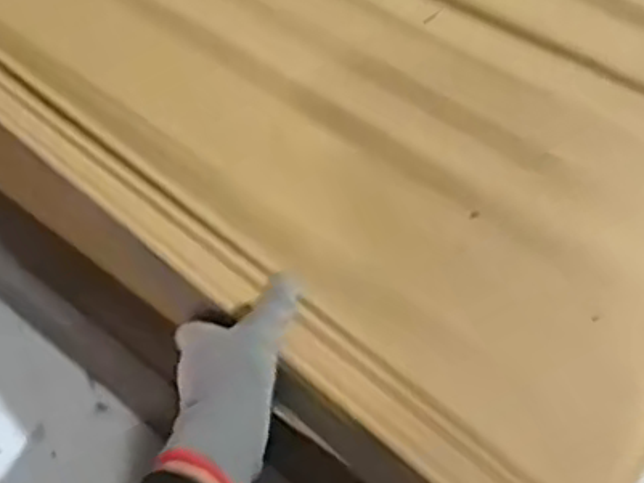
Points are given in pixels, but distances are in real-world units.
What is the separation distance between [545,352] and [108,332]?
1.048ft

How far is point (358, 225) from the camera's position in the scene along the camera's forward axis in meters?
0.74

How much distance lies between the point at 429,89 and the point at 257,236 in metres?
0.25

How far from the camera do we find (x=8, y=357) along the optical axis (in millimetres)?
701

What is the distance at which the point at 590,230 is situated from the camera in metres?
0.82

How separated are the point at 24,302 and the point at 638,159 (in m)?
0.57

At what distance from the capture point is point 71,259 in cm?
70.4

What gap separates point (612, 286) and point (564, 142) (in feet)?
0.52

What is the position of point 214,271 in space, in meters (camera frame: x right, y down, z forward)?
(-0.074, 0.020, 0.603)

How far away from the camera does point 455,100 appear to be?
878 mm

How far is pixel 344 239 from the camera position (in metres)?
0.74

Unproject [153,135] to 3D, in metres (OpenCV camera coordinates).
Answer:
(-0.158, -0.099, 0.814)

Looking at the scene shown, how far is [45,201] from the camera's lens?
2.305 feet

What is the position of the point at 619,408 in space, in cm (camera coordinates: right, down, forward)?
(20.5, 11.6, 66.6)

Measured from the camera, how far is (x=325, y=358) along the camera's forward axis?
0.55 meters

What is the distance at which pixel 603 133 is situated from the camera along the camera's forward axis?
876mm
